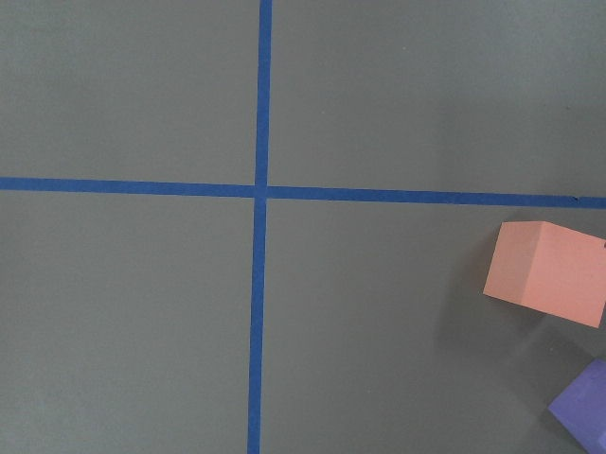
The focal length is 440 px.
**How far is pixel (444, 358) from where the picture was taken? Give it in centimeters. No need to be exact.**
37 cm

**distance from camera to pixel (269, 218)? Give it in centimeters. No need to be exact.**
36 cm

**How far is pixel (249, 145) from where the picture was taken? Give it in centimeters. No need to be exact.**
36 cm

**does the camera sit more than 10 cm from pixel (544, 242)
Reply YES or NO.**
YES

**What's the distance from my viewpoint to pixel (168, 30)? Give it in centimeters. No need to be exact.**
35 cm

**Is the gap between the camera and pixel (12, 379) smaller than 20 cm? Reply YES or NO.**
NO

